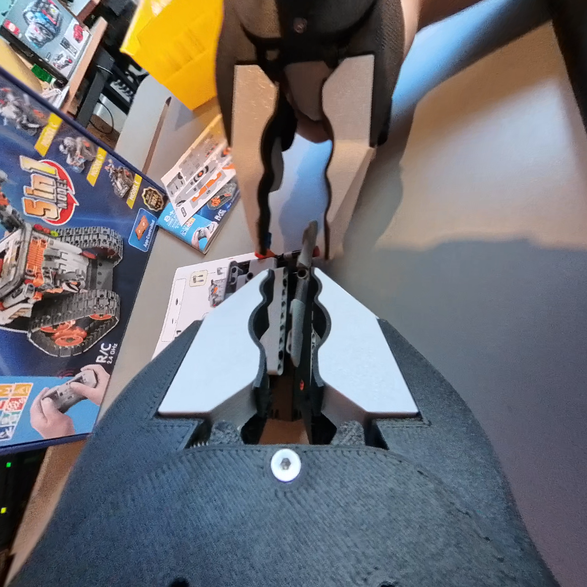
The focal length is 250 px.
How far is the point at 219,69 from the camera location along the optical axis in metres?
0.135

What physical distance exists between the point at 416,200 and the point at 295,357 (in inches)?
5.54

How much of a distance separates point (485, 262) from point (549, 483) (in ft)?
0.359

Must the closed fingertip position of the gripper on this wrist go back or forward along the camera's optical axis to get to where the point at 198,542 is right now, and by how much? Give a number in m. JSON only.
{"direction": "back", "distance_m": 0.112}

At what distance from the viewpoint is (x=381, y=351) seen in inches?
3.19

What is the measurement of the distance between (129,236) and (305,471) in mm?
347

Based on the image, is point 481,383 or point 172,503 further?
point 481,383

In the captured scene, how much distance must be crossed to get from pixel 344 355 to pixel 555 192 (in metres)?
0.166

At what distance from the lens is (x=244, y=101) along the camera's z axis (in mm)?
136

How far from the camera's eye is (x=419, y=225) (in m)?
0.172

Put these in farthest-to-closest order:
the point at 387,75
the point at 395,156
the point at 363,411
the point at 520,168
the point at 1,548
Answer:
the point at 1,548, the point at 395,156, the point at 520,168, the point at 387,75, the point at 363,411

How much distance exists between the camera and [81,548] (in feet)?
0.132

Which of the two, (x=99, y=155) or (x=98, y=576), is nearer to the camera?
(x=98, y=576)

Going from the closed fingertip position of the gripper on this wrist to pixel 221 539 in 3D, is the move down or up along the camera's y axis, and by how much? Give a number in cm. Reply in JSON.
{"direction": "down", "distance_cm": 5.5}

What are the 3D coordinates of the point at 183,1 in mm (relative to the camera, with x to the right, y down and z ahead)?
(-124, -328, 277)

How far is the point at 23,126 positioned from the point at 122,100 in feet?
7.409

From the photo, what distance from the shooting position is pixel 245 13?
4.91 inches

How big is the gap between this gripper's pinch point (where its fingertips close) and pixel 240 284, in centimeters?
4.8

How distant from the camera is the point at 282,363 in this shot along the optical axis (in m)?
0.147

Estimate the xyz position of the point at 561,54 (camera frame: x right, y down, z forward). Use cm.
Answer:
(17.5, -15.6, 16.1)

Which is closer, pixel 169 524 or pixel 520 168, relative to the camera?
pixel 169 524

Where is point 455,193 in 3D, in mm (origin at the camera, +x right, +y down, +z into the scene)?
(110, -67, 167)

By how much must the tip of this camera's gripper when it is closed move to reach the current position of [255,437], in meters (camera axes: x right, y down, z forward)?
(-0.028, 0.119, 0.028)

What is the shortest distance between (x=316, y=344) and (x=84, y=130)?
1.107ft

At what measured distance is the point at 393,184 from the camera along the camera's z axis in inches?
7.53

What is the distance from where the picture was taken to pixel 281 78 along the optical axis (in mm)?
151

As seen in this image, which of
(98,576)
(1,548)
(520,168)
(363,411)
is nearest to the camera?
(98,576)
